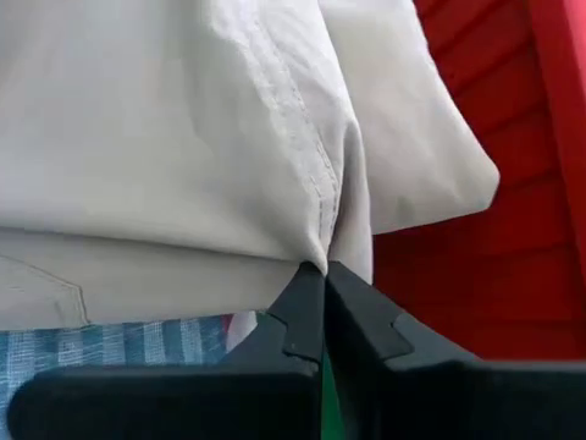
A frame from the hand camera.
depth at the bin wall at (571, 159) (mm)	141
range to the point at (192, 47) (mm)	116
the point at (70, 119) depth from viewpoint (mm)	116
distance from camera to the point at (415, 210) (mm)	136
